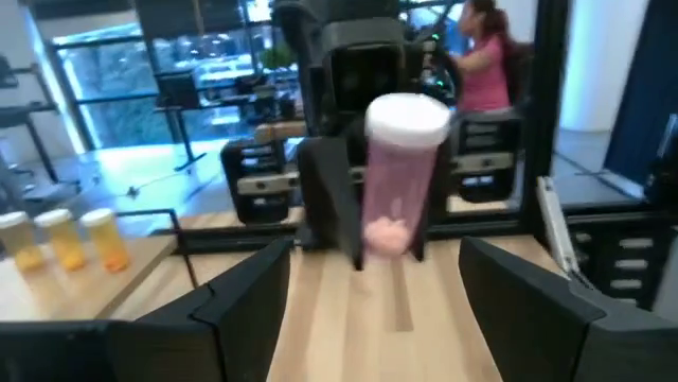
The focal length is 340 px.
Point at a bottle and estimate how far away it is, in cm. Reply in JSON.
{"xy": [400, 174], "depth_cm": 11.8}
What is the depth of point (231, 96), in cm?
409.0
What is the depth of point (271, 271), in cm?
8.6
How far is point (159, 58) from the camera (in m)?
4.217
